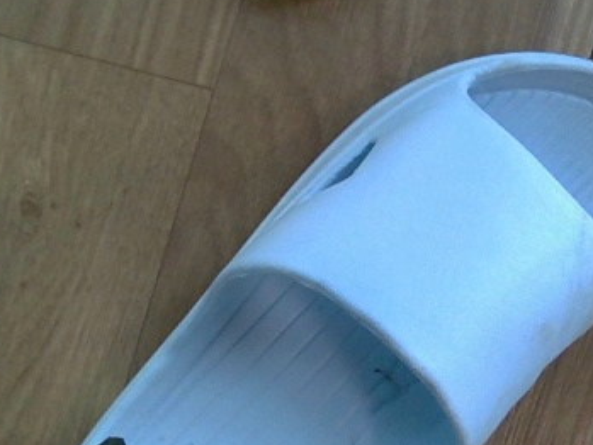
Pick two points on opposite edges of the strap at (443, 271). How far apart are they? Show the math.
True span ≈ 7.8 cm
Edges: (343, 182), (546, 362)
Span in the image = sqrt((546 - 343)^2 + (362 - 182)^2) = 271 px
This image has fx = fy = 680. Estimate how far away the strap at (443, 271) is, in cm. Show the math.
Depth = focal length * true span / span in the image = 680 * 7.8 / 271 = 19.6 cm
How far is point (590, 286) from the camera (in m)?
0.196
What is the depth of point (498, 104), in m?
0.224
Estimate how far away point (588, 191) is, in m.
0.224
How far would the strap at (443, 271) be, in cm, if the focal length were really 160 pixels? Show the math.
Depth = focal length * true span / span in the image = 160 * 7.8 / 271 = 4.6 cm
